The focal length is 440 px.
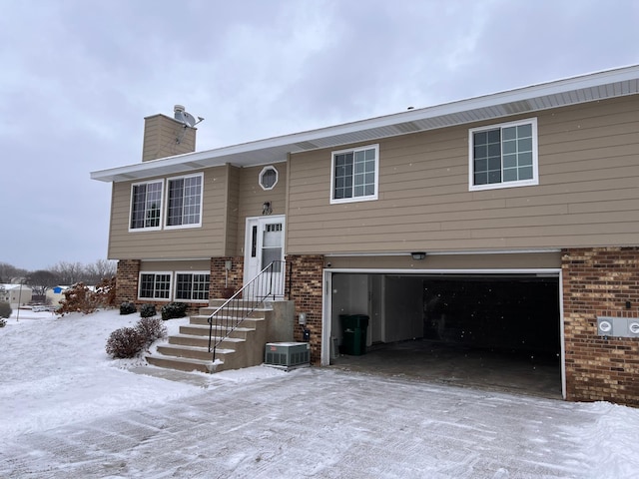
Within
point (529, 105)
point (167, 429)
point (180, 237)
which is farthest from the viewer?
point (180, 237)

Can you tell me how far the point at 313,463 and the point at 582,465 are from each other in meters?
2.73

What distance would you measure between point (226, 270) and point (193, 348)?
338cm

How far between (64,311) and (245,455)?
479 inches

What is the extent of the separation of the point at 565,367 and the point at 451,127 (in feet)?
15.7

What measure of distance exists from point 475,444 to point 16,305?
64.3 m

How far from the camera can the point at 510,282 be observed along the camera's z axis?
1702 centimetres

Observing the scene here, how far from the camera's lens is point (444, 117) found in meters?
8.45

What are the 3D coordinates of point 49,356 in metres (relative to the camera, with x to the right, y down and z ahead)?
(-6.26, 2.72, 10.28)

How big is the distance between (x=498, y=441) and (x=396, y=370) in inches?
193

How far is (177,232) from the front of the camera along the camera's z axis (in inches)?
511

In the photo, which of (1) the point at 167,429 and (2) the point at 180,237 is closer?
(1) the point at 167,429

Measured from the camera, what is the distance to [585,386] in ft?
23.9

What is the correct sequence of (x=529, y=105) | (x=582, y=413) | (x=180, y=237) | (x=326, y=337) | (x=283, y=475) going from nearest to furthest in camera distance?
(x=283, y=475), (x=582, y=413), (x=529, y=105), (x=326, y=337), (x=180, y=237)

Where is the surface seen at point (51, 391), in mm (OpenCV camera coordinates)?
(-4295, 2440, 7105)

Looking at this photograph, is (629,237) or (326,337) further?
(326,337)

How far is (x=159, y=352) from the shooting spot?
9523 millimetres

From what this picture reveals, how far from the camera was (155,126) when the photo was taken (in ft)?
48.7

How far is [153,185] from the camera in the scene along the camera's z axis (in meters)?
13.8

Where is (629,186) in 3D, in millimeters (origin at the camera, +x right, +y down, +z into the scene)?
(4820, -830, 6895)

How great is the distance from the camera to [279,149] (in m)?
10.8

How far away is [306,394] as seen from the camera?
24.1 ft
